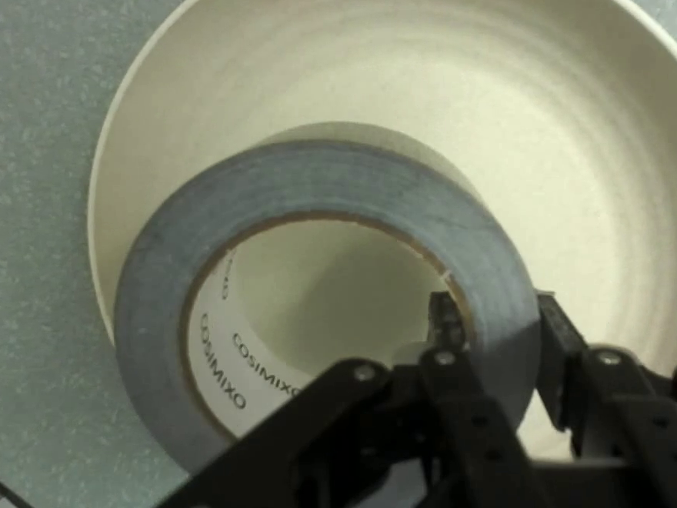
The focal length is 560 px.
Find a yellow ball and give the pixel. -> I don't see the yellow ball anywhere in the frame.
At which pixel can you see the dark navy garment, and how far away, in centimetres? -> There isn't a dark navy garment in this view.
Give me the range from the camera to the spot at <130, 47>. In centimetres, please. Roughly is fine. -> 25 centimetres
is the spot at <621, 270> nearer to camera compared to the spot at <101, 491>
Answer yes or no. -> Yes
